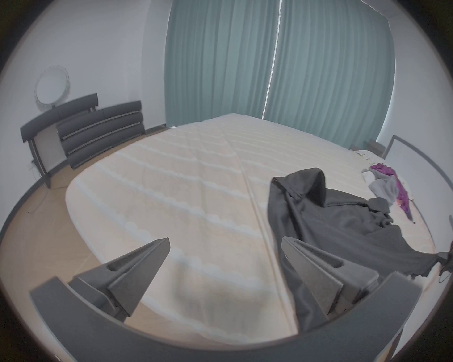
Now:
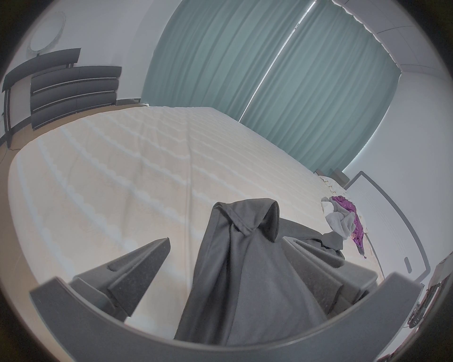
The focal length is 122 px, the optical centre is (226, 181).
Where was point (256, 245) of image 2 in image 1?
[309, 209]
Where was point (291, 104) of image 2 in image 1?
[305, 87]
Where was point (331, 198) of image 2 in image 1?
[370, 167]
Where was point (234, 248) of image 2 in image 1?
[293, 209]
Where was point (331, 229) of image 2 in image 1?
[375, 195]
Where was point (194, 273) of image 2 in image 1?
[267, 232]
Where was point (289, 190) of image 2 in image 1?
[328, 166]
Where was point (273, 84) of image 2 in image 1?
[282, 74]
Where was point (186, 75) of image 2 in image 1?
[200, 91]
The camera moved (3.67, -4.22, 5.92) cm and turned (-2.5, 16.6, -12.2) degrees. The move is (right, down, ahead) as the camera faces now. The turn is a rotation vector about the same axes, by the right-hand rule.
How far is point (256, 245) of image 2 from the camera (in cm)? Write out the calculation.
Same point in image 1: (309, 209)
Lens distortion: too large to triangulate
Depth by eye ≈ 21.7 cm
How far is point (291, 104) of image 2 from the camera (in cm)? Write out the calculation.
Same point in image 1: (305, 87)
Lens distortion: too large to triangulate
Depth by eye ≈ 119.1 cm
